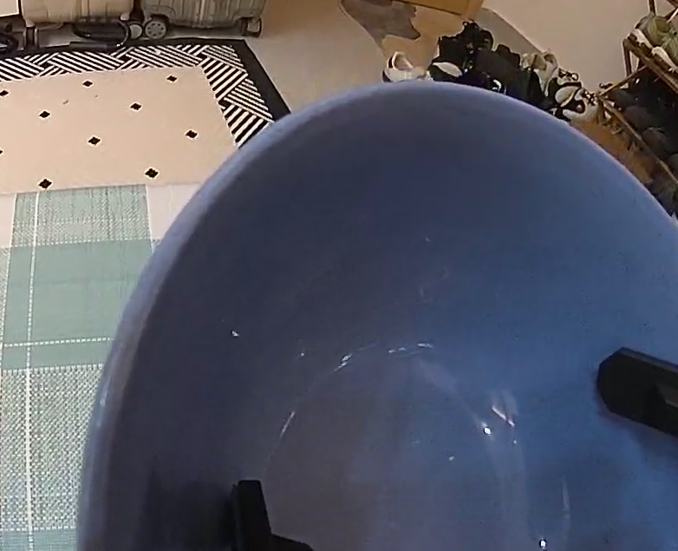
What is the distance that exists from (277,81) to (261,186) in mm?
1513

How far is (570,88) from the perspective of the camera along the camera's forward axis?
6.578ft

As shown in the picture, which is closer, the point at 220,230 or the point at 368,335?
the point at 220,230

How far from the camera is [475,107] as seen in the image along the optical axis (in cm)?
14.2

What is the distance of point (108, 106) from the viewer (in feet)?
4.040

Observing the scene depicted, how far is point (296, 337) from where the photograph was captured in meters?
0.138

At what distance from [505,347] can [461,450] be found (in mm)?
38

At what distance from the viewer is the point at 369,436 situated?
6.18 inches

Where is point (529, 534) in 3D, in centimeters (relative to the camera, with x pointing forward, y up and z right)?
(16.5, -8.7, 7.3)

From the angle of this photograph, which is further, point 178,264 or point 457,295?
point 457,295

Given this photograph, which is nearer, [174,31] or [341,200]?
[341,200]

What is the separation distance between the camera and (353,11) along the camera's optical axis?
2.145 metres

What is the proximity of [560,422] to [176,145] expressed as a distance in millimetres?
1159

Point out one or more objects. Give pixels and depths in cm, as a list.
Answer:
- large blue bowl [394, 336]: 16.8 cm

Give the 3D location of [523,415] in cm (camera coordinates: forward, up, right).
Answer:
(18.0, -4.7, 6.8)

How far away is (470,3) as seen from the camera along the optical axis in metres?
2.554

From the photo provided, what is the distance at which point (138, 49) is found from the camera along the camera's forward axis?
1.479 meters

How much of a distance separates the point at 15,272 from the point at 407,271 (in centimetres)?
28.4
